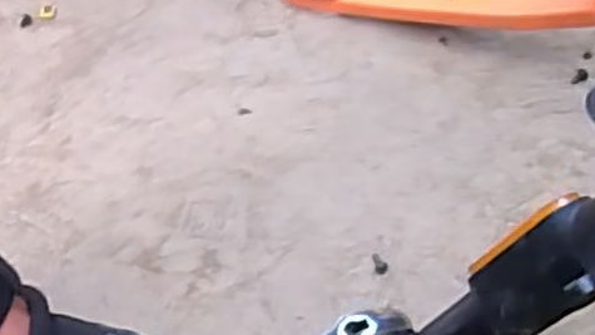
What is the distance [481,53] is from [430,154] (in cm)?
17.2

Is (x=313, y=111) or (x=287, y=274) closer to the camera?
(x=287, y=274)

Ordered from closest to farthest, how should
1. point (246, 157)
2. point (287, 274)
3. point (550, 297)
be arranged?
1. point (550, 297)
2. point (287, 274)
3. point (246, 157)

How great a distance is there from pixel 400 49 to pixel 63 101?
0.387m

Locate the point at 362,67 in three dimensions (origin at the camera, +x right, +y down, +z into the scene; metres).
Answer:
(0.073, -0.114, 0.894)

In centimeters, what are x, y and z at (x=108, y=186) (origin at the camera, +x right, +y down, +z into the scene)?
(-18.9, 1.8, 78.2)

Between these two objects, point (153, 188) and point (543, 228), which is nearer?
point (543, 228)

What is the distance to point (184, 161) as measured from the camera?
0.805m

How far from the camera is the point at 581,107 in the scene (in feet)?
2.808

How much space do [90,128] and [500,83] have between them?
451mm

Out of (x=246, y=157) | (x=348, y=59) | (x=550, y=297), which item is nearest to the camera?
(x=550, y=297)

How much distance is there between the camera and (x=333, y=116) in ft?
2.775

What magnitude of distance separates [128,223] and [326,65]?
0.289m

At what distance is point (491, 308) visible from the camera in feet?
1.250

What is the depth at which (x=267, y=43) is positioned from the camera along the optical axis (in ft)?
2.968

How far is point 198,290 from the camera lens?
0.707 m

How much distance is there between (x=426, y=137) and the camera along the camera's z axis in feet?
2.726

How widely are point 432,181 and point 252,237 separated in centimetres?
19.2

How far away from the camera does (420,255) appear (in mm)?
740

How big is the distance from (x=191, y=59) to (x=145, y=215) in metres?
0.220

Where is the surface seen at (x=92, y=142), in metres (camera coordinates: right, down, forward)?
(-0.215, -0.026, 0.818)

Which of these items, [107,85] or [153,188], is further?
[107,85]

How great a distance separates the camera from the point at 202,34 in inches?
36.24
